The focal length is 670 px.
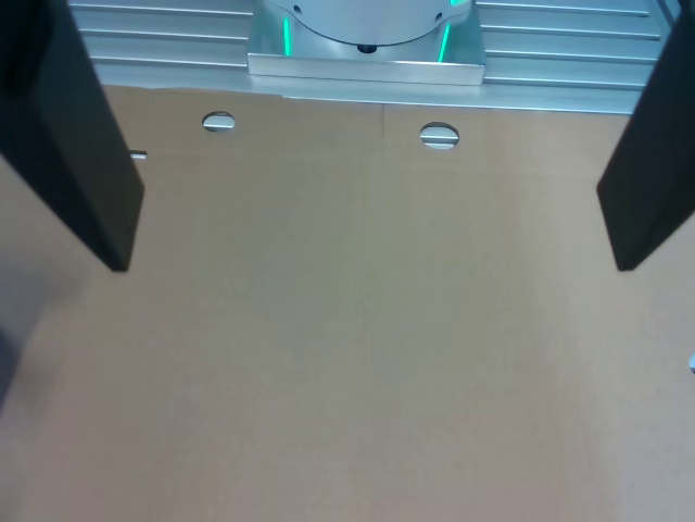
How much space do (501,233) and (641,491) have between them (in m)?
0.183

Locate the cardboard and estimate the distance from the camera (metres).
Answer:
(357,360), 0.392 metres

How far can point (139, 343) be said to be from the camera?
392mm

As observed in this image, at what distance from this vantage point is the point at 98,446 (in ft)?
1.153

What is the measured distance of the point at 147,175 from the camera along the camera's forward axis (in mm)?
478

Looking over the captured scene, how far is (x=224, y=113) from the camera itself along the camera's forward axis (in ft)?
1.726

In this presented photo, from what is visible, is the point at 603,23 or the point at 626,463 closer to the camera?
the point at 626,463

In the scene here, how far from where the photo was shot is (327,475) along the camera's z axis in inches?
13.68

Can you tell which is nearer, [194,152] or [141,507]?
[141,507]

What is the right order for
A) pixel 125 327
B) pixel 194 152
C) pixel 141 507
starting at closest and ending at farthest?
pixel 141 507 → pixel 125 327 → pixel 194 152

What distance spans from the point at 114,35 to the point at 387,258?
329mm

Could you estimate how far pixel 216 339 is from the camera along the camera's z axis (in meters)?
0.396

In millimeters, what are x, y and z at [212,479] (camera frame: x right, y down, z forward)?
(-70, 112, 343)

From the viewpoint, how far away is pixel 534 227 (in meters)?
0.467

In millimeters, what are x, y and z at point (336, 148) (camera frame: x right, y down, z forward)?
(-11, -84, 509)

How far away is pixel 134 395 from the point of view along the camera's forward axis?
371mm

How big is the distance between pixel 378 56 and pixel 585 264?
10.23 inches

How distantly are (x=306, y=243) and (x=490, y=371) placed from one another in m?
0.145
